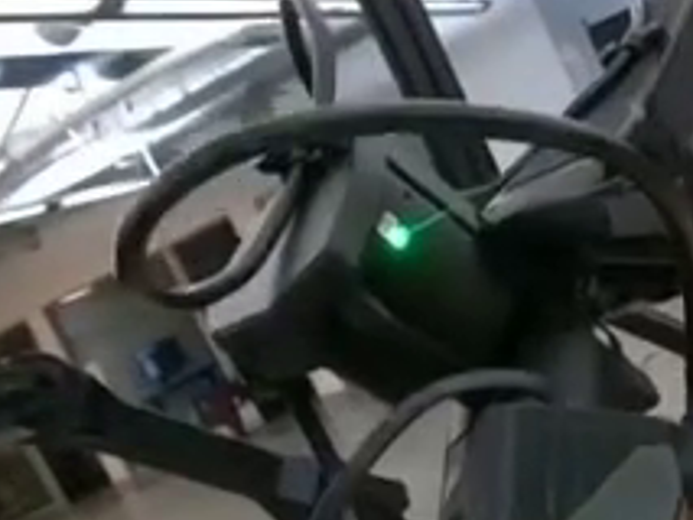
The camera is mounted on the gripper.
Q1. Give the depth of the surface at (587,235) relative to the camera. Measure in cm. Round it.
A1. Approximately 33 centimetres

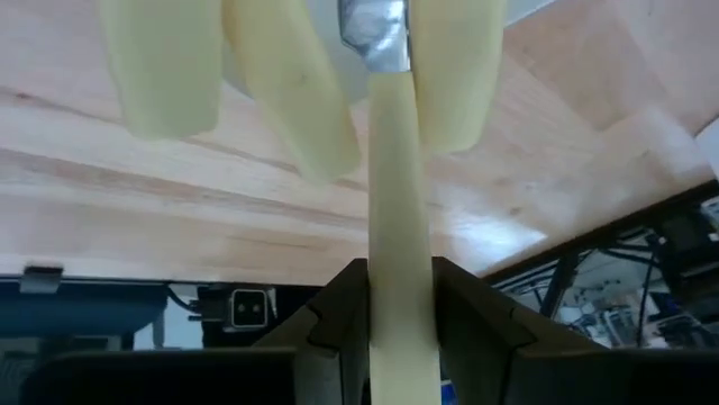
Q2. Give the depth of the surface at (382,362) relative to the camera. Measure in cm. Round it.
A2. Approximately 8 centimetres

